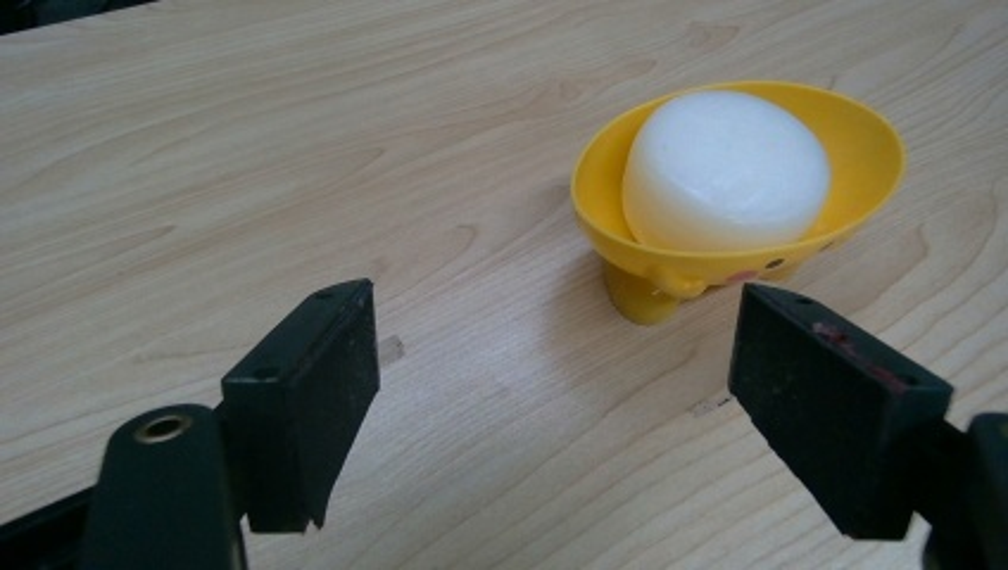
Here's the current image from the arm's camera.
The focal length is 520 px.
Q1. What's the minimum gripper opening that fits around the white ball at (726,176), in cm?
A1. Close to 6.4 cm.

